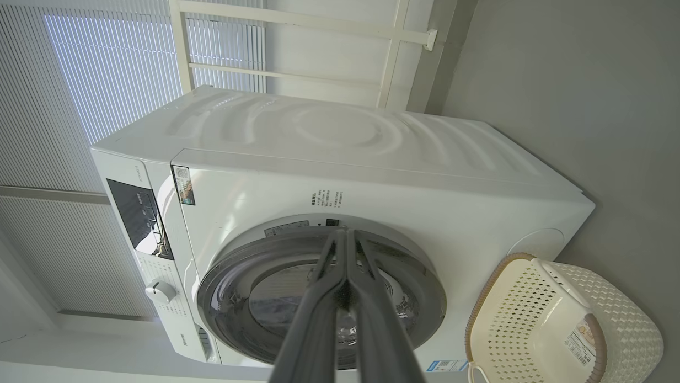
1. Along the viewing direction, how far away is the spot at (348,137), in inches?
about 21.3 in
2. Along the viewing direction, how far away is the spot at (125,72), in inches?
about 44.0 in
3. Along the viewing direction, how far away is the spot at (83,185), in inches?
about 55.1 in
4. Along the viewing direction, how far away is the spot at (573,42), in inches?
about 20.3 in
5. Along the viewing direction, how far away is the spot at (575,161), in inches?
about 19.9 in
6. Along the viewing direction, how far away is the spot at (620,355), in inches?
about 12.4 in
